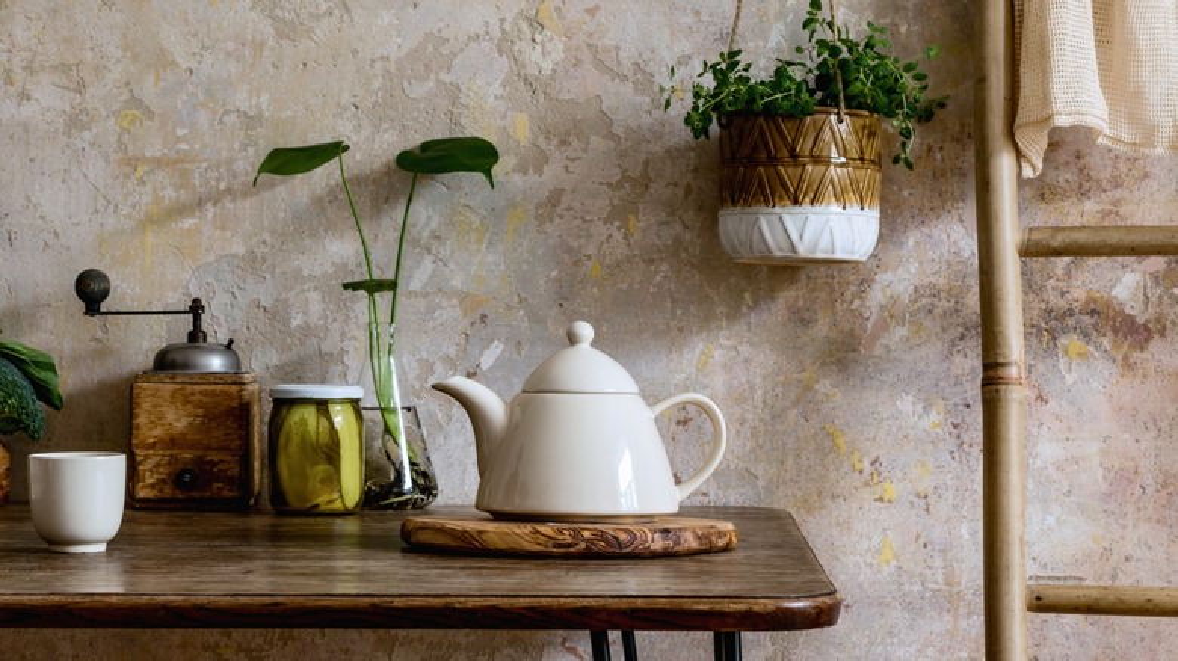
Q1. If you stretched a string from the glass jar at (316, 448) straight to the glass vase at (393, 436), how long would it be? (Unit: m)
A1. ~0.075 metres

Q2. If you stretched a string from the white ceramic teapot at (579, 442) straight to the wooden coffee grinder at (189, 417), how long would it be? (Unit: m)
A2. ~0.434 metres

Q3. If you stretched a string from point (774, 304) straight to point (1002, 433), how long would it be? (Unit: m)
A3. ~0.268 metres

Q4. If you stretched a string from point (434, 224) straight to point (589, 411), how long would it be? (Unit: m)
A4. ~0.408 metres

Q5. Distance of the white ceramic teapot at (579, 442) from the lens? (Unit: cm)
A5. ~150.1 centimetres

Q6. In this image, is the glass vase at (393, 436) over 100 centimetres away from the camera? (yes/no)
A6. Yes

